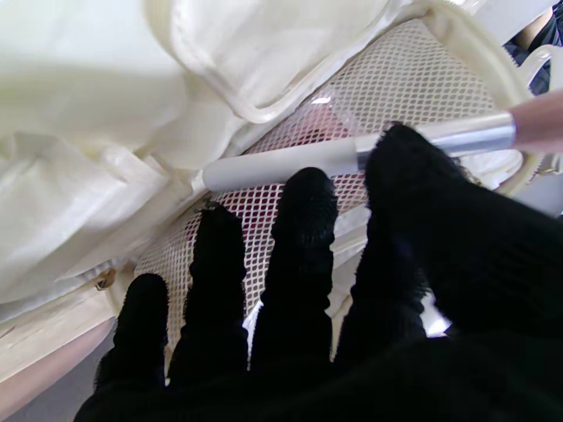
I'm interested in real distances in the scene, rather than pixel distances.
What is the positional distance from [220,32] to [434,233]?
7.2cm

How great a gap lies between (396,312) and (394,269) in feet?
0.043

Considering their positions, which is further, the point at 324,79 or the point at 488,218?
the point at 324,79

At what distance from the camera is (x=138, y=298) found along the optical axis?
11.9 centimetres

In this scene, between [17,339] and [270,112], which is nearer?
[270,112]

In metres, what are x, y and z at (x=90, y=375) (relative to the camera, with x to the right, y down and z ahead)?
(-0.220, 0.189, 0.352)

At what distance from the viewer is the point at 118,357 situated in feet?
0.341

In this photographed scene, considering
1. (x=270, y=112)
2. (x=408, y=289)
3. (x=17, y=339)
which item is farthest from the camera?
(x=17, y=339)

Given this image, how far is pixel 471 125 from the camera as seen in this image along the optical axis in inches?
4.44

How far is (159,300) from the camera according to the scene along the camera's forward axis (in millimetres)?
122

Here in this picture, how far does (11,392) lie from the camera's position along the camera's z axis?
0.299 metres

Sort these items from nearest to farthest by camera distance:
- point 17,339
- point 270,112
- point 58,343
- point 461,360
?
point 461,360
point 270,112
point 17,339
point 58,343

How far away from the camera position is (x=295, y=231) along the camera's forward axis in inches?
4.10

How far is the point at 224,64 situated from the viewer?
9.4 cm

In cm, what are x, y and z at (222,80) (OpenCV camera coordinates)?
(-1.8, -4.1, 9.8)

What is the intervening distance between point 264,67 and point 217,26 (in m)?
0.032

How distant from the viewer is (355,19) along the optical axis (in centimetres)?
12.6

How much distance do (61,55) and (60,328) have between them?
0.308 metres

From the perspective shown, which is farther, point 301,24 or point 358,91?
point 358,91

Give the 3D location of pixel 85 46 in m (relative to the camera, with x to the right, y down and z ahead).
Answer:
(-0.039, -0.033, 0.060)

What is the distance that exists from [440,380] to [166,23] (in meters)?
0.086

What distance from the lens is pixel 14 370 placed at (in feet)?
0.972

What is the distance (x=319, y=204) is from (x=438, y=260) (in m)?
0.044
